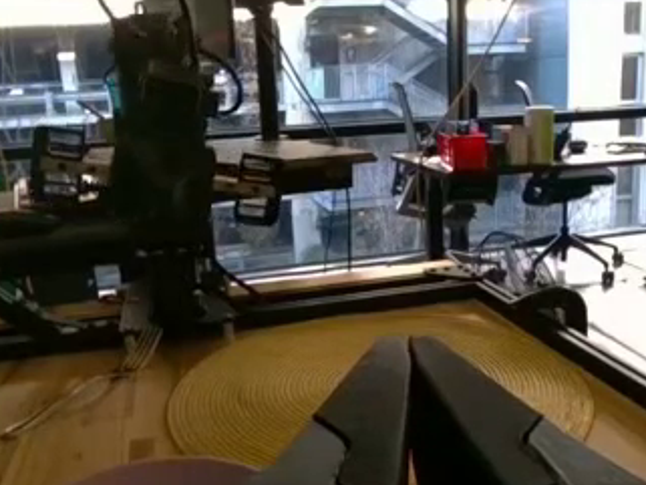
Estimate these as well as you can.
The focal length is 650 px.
please estimate depth for the surface at <21, 75> 129.1 inches
Give the depth of the surface at <345, 373> relative to the camera. 24.2 inches
What distance separates the surface at <606, 182> from the camera? 120.4 inches
Depth of the surface at <174, 322> from the viewer? 29.0 inches
How far is the surface at <518, 345> from me, looking through this camera? 25.8 inches
What depth does the camera see the surface at <278, 349> at? 26.9 inches
How far off is the surface at <486, 250> from whoever took this picture? 136.2 inches
